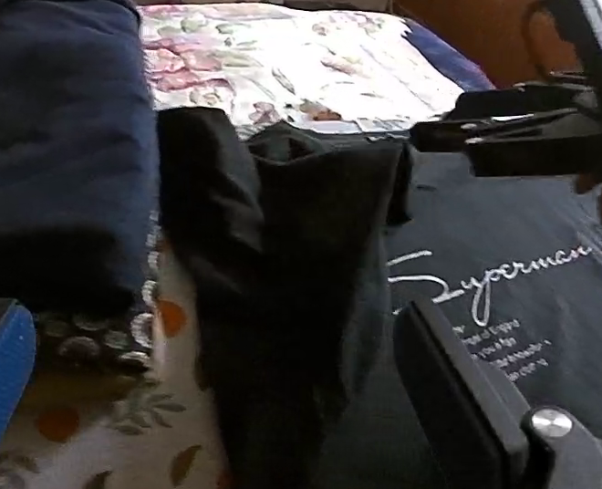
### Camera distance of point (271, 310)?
28.1 cm.

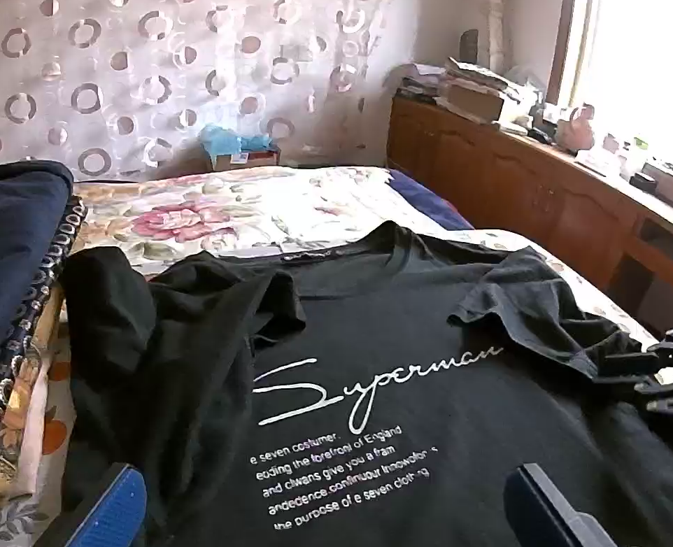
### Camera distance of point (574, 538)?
6.8 cm.

